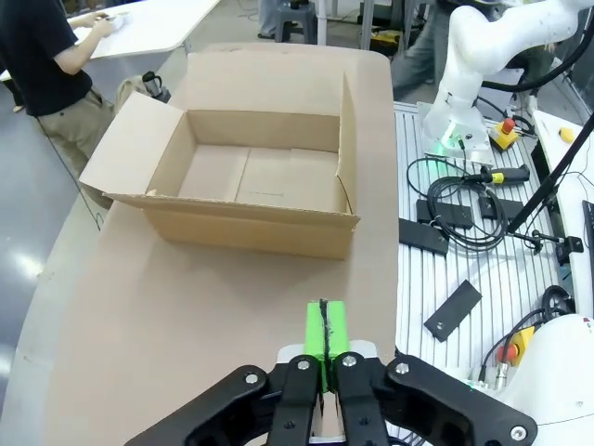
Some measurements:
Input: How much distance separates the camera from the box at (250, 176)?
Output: 69.0 cm
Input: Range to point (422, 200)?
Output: 82.2 cm
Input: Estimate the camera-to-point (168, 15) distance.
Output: 120.7 cm
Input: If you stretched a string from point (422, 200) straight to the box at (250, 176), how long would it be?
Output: 44.3 cm
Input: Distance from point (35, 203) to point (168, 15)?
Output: 153.5 cm
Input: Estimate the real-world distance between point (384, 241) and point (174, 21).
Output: 123.0 cm
